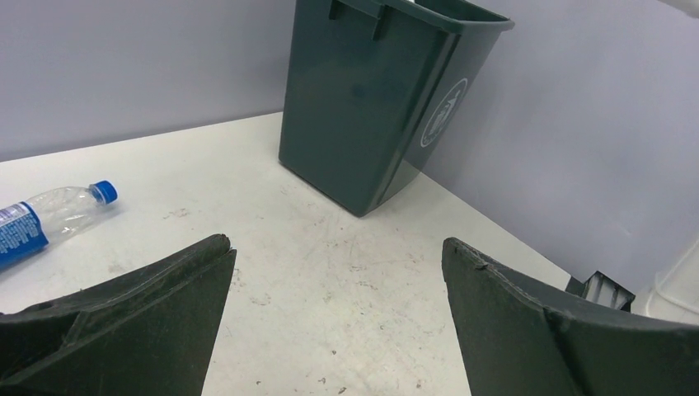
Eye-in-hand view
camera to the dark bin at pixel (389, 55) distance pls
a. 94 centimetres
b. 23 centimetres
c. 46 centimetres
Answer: c
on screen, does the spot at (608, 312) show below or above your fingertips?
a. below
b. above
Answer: a
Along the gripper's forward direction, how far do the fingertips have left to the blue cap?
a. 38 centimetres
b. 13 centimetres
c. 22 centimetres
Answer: c
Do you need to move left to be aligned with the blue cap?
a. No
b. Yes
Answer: b
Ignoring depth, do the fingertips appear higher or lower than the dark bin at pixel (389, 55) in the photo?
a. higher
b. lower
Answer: b
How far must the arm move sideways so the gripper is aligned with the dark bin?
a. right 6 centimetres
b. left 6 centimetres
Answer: a
